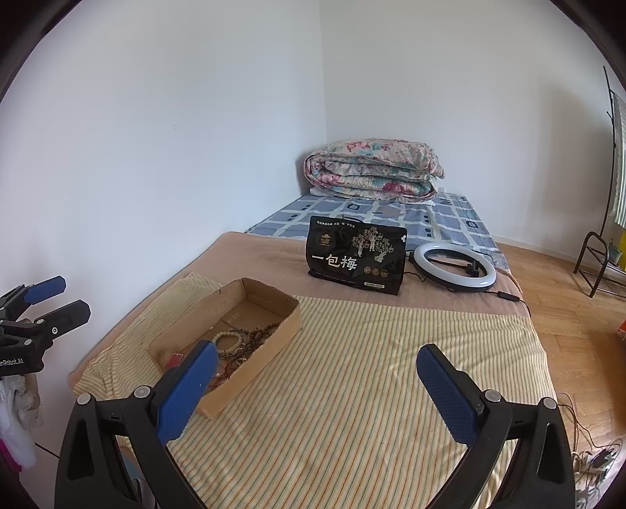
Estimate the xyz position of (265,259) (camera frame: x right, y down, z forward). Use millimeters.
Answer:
(-145, -37, 696)

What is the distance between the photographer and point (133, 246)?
506 mm

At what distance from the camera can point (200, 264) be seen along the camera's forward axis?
687 millimetres

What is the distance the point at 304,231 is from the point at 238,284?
16.98 inches

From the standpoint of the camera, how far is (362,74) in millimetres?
1208

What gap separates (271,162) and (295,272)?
66.3cm

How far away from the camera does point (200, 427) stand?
27.7 cm

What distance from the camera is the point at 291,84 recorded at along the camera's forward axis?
1.002m

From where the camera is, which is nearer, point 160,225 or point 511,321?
point 511,321

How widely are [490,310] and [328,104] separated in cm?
162.8

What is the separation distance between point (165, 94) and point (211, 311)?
0.619 meters

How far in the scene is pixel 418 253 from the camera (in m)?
0.615

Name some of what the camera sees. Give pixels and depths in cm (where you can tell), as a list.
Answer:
- white ring light (454, 267)
- box (231, 337): 43.1 cm

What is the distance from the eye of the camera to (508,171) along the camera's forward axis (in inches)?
45.64

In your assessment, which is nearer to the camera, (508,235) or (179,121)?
(179,121)

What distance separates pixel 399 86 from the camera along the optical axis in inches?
46.30

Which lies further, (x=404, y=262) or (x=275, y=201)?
(x=275, y=201)

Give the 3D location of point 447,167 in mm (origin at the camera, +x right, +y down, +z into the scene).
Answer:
(905, -708, 1353)
